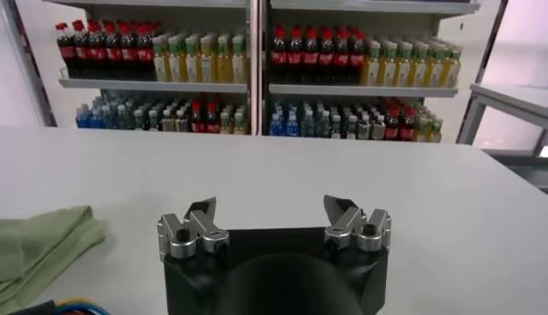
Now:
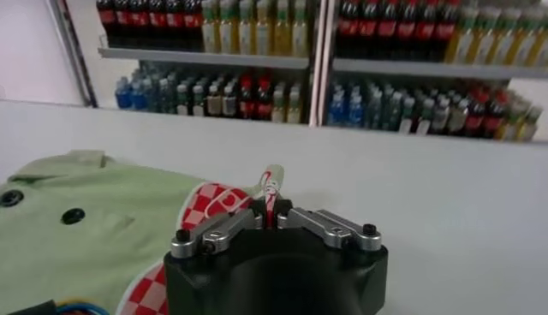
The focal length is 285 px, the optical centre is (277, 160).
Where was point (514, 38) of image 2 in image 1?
[410, 64]
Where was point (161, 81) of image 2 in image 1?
[119, 107]
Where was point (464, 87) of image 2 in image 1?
[384, 104]
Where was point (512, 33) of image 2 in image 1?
[409, 60]
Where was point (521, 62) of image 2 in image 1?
[419, 83]
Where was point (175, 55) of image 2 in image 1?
[130, 84]
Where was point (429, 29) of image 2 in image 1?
[344, 58]
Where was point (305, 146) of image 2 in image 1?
[191, 146]
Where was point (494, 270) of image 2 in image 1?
[265, 202]
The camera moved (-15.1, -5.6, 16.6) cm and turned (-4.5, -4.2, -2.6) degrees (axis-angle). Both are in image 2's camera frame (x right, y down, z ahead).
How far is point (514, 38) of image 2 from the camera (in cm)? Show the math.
Same point in image 1: (410, 64)
Lens distortion: small
With the camera's turn undone = (410, 64) rotated by (4.5, 4.2, 2.6) degrees = (446, 41)
Disparity in x = 446 - 514 = -68 px
Pixels from centre = 446 - 277 = 169 px
Depth = (focal length · move right - pixels from centre · move ahead) / disparity = (285 · (-15.1) - 169 · 16.6) / (-68) = (-4303.5 - 2805.4) / (-68) = -7108.9 / (-68) = 104.5 cm
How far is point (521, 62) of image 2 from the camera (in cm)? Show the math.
Same point in image 1: (419, 83)
Lens distortion: small
With the camera's turn undone = (419, 83) rotated by (4.5, 4.2, 2.6) degrees = (454, 62)
Disparity in x = 454 - 521 = -67 px
Pixels from centre = 454 - 277 = 177 px
Depth = (focal length · move right - pixels from centre · move ahead) / disparity = (285 · (-15.1) - 177 · 16.6) / (-67) = (-4303.5 - 2938.2) / (-67) = -7241.7 / (-67) = 108.1 cm
